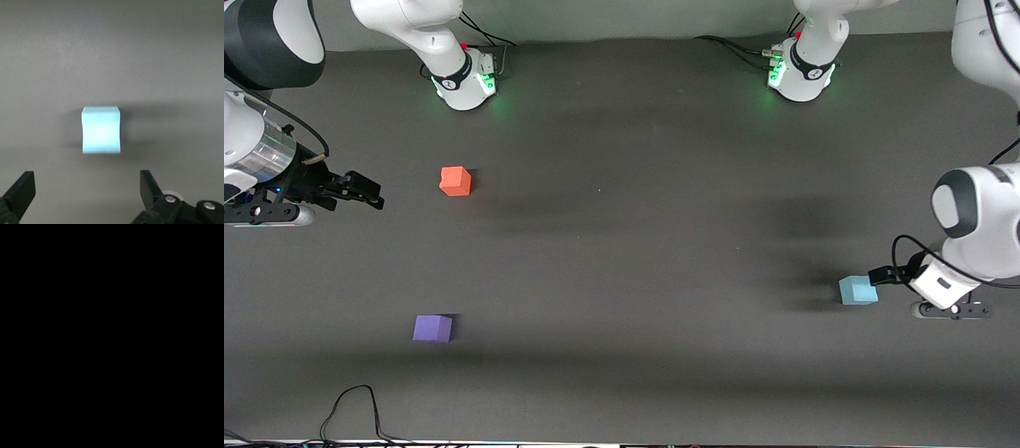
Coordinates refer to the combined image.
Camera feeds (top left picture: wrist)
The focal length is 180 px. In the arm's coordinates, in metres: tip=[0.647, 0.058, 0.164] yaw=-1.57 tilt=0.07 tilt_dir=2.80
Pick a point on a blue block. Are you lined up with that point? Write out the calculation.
Blue block: at (101, 129)
Spot straight below the gripper: (94, 144)
Error right in the picture ≈ 0.011 m
Error up in the picture ≈ 0.022 m
Picture right, in the arm's axes = (cos(yaw), sin(yaw)) = (cos(-1.57), sin(-1.57)) = (0.001, -1.000)
Picture up, in the arm's axes = (-sin(yaw), cos(yaw)) = (1.000, 0.001)
Move = error right × picture right + error up × picture up = 0.011 × (0.001, -1.000) + 0.022 × (1.000, 0.001) = (0.022, -0.011) m
Goal = tip + move = (0.647, 0.058) + (0.022, -0.011) = (0.669, 0.047) m
Distance to move = √(0.022² + (-0.011)²) = 0.025 m
Lined up (within 0.02 m)? 0.025 ≥ 0.02, so no
